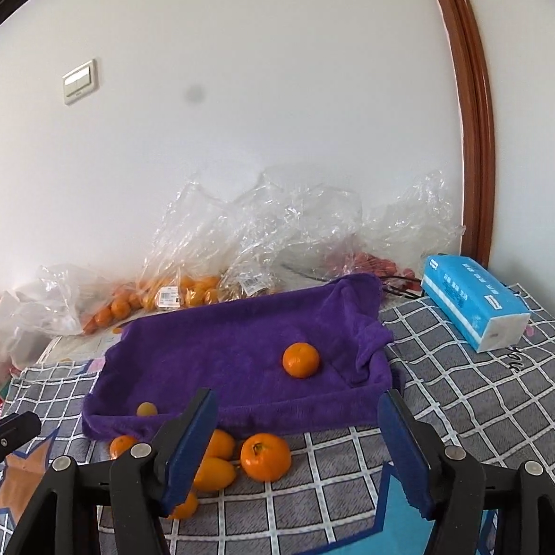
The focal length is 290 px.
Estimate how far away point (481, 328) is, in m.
0.287
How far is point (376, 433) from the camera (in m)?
0.248
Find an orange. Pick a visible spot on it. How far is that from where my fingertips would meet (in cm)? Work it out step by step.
Where the fingertips would meet: pixel (300, 399), depth ≈ 12.9 cm
Orange: pixel (301, 360), depth ≈ 30.7 cm
Ahead = object depth − fingertip depth = 30.7 − 12.9 = 17.8 cm
Right of the fingertips ≈ 0.3 cm
Down from the fingertips ≈ 0.8 cm
Total distance = √(ahead² + right² + down²) = √(17.8² + 0.3² + 0.8²) = 17.8 cm
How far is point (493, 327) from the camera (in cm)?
27.8
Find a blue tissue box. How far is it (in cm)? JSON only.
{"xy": [487, 313], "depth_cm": 27.7}
